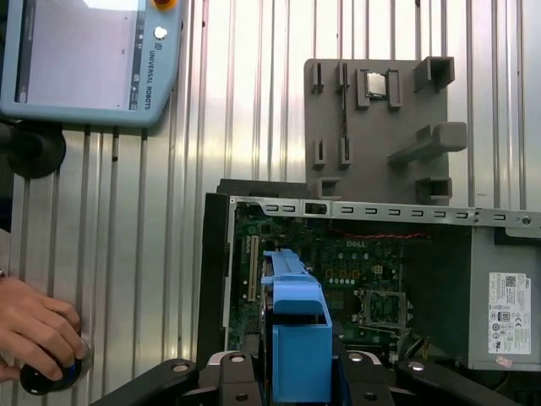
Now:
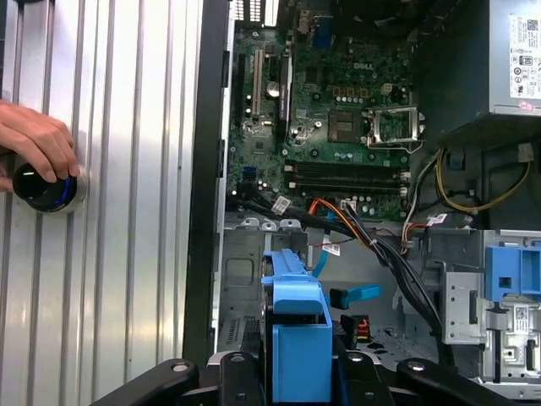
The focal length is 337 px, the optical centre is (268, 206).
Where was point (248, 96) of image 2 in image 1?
[245, 282]
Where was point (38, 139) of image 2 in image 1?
[45, 343]
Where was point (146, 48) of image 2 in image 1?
[147, 222]
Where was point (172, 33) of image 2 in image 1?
[171, 206]
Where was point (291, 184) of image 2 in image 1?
hidden
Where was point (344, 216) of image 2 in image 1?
out of view
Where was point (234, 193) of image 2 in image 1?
hidden
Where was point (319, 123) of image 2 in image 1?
hidden
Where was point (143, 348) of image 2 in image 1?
out of view
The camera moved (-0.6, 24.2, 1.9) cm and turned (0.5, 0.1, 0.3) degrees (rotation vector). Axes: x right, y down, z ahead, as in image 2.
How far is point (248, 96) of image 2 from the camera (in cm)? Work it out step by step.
Match in image 1: (245, 282)
Lens distortion: small
Without the rotation = (245, 282) rotated by (-0.5, -0.1, -0.3) degrees = (245, 285)
Shift in y = 285 - 96 = 189 px
Pixels from centre = 285 - 206 = 79 px
Depth = (focal length * move down - pixels from centre * move ahead) / shift = (337 * 24.2 - 79 * 1.9) / 189 = (8155.4 - 150.1) / 189 = 8005.3 / 189 = 42.4 cm
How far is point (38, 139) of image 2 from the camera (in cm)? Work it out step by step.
Match in image 1: (45, 343)
Lens distortion: small
Without the rotation = (45, 343) rotated by (-0.5, -0.1, -0.3) degrees = (44, 348)
Shift in y = 348 - 139 = 209 px
Pixels from centre = 348 - 206 = 142 px
Depth = (focal length * move down - pixels from centre * move ahead) / shift = (337 * 24.2 - 142 * 1.9) / 209 = (8155.4 - 269.8) / 209 = 7885.6 / 209 = 37.7 cm
